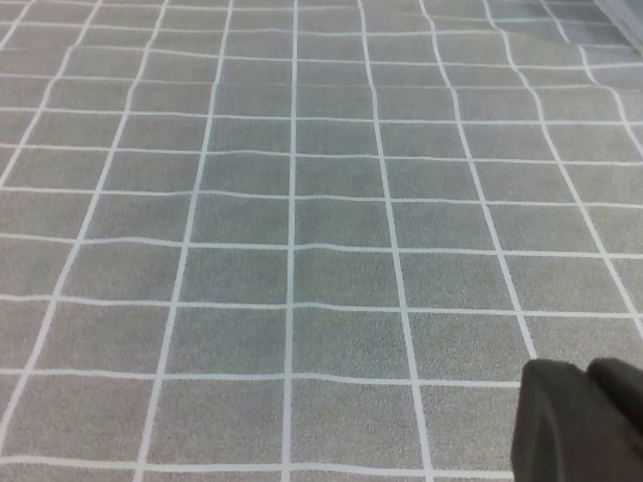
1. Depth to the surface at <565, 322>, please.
29.4 centimetres
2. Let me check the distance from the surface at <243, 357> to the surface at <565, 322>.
12.9 centimetres
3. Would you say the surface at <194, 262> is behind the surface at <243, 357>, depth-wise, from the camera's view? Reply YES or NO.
YES
